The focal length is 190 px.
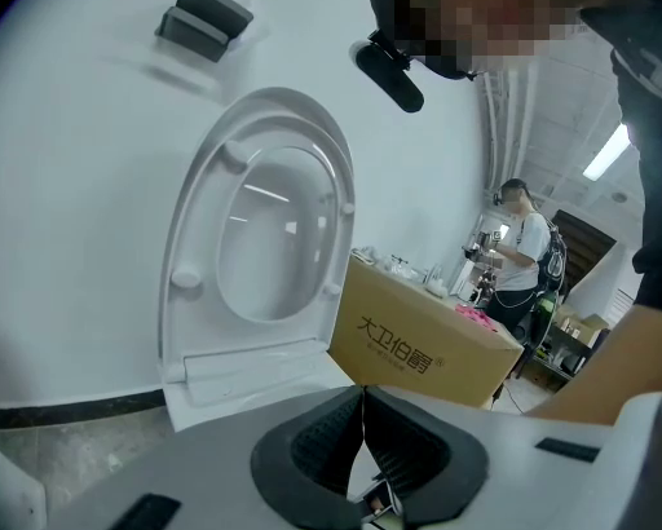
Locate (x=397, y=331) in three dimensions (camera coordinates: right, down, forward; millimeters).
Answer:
(258, 261, 702)

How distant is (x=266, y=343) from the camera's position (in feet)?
1.247

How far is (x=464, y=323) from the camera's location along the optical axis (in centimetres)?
54.8

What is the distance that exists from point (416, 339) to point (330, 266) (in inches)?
18.45

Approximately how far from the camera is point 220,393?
0.874 ft

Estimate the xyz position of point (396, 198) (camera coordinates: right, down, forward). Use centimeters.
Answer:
(36.0, -38.6, 104.8)

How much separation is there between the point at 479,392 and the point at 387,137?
1.121 meters

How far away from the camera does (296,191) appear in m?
0.412

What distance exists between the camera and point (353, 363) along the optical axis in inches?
31.79

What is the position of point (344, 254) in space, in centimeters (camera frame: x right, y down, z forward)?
(3.2, -2.7, 46.3)

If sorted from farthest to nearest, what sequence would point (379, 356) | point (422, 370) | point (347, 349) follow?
point (347, 349)
point (379, 356)
point (422, 370)

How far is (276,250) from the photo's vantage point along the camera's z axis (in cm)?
40.7

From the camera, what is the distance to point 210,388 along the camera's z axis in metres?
0.264

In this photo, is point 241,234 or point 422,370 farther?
point 422,370

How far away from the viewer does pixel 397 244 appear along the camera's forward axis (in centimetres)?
124.6

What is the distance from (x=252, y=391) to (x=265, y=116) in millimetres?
453

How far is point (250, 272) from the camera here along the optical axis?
0.374 m

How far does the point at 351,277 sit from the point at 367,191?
40.2 centimetres

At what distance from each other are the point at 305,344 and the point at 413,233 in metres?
1.187

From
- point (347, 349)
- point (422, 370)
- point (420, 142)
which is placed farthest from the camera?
point (420, 142)

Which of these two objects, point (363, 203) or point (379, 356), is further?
point (363, 203)

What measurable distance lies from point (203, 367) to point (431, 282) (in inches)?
45.46
